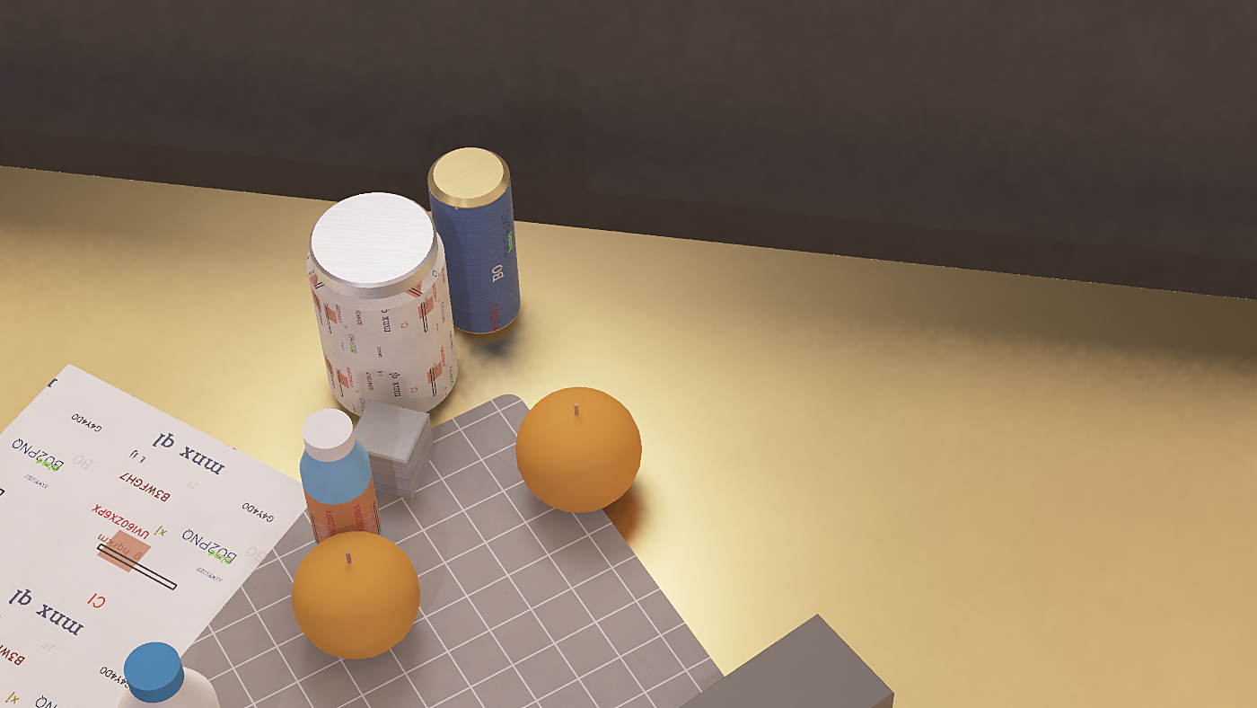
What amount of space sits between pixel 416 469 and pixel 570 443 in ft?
0.38

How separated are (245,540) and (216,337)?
172 millimetres

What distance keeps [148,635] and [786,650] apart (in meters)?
0.39

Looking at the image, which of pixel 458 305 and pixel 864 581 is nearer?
pixel 864 581

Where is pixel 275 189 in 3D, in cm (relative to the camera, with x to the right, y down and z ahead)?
(-27.7, -12.9, 177.8)

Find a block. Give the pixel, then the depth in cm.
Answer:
[395,446], 143.2 cm

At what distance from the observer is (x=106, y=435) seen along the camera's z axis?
1494 millimetres

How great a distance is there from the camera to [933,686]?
1.36m

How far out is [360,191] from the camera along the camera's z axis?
69.48 inches

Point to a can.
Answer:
(477, 237)

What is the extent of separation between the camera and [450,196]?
1.44 metres

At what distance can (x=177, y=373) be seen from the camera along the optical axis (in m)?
1.53

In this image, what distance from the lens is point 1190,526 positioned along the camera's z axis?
1434mm

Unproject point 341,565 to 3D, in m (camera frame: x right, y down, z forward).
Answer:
(-0.170, 0.125, 1.340)

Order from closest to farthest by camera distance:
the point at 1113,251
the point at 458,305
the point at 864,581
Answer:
the point at 864,581 → the point at 458,305 → the point at 1113,251

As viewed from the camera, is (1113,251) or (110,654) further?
(1113,251)

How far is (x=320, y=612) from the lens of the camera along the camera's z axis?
1335 mm

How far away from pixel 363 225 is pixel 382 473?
0.16 meters

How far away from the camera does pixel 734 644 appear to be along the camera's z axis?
4.542ft
